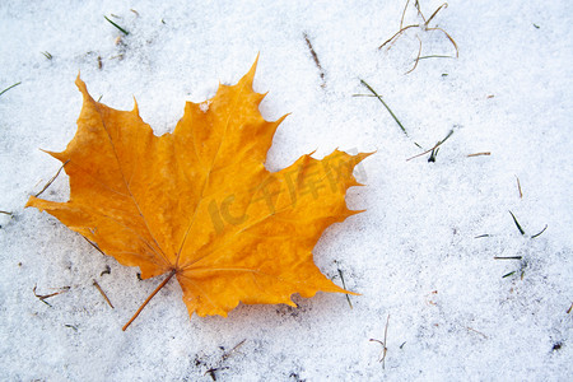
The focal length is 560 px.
Lengthwise, the small stick in snow at pixel (383, 344) comes in at around 2.3 cm.
The span of the yellow maple leaf from edge to edge is 13.0 cm.
The distance separating the small stick in snow at pixel (383, 344) and the yellow maple leaf at pixel (203, 200) is roughly 10.3 cm.
